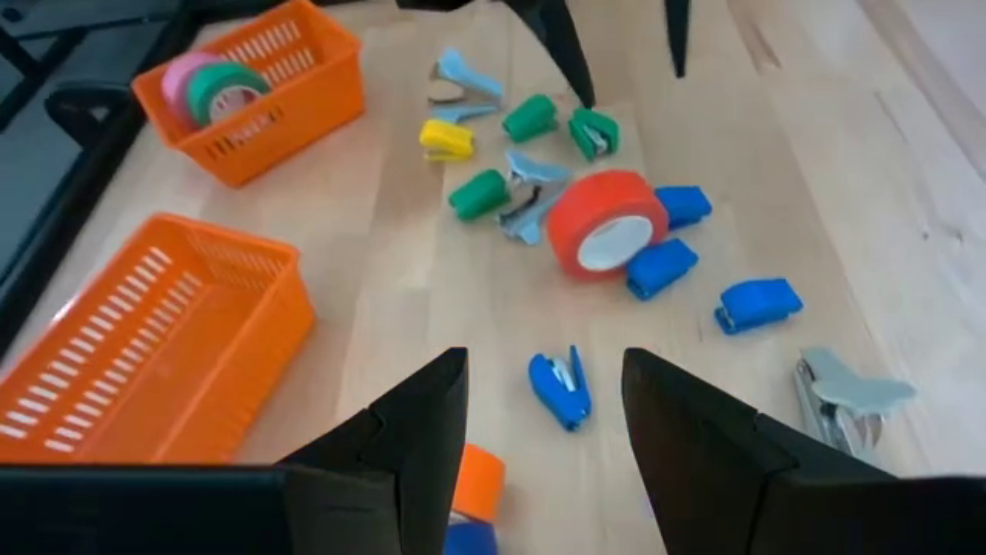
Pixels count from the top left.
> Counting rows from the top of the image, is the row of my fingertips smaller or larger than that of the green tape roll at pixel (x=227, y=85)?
larger
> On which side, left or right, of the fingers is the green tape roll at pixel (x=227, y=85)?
left
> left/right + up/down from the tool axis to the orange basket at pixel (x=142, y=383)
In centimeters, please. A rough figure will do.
left 22 and down 10
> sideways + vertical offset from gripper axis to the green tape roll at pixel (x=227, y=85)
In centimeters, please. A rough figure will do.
left 21 and up 7
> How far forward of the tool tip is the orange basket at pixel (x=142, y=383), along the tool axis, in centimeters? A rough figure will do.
16
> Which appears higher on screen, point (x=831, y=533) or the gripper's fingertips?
the gripper's fingertips
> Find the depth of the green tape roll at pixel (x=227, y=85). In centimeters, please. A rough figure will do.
37
